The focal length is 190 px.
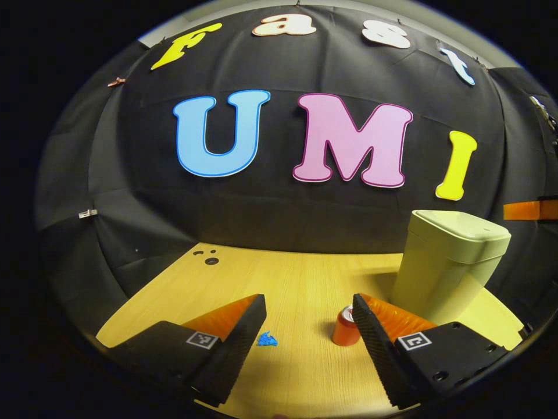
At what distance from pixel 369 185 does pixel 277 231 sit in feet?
1.171

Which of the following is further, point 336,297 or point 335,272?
point 335,272

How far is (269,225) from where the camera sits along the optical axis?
0.644 metres

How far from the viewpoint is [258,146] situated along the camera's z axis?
537mm

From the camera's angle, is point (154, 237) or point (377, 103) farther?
point (154, 237)

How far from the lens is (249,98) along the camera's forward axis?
47.9cm

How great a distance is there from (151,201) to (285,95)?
25.86 inches

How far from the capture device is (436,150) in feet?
1.355

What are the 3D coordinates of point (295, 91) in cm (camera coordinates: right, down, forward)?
(3.3, -40.7, 45.8)

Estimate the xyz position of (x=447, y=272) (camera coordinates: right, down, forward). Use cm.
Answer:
(27.2, 11.8, 19.4)

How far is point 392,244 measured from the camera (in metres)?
0.566

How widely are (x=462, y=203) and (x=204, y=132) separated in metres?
0.951

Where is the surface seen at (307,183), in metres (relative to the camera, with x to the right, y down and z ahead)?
(0.087, -0.091, 0.561)

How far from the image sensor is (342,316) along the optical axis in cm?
26.0

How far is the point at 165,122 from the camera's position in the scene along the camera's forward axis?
1.716 ft

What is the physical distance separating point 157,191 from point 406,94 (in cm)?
96.0

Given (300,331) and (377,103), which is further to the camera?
(377,103)

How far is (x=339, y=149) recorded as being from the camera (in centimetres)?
50.3

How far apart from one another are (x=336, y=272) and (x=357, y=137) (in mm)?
491

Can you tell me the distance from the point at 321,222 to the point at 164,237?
2.094 ft

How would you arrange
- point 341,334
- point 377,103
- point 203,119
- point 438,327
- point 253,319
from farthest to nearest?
point 203,119
point 377,103
point 341,334
point 253,319
point 438,327

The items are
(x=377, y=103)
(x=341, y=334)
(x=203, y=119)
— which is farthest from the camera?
(x=203, y=119)

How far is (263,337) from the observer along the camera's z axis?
11.88 inches
